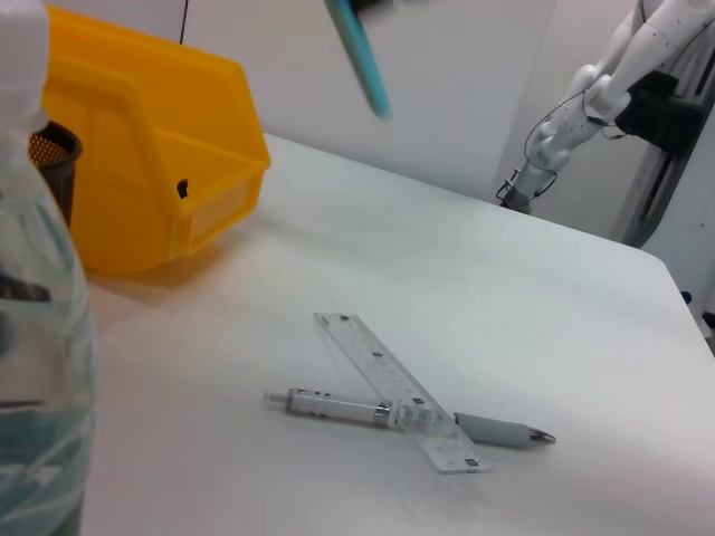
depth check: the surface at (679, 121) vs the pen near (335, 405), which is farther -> The surface at (679, 121) sits farther back.
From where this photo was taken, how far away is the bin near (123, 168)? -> Roughly 14.2 inches.
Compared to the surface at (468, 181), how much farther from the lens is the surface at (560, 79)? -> Around 57.0 inches, I think.
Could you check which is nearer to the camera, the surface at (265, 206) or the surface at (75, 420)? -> It looks like the surface at (75, 420) is nearer.
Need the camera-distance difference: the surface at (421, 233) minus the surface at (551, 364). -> 6.7 inches.
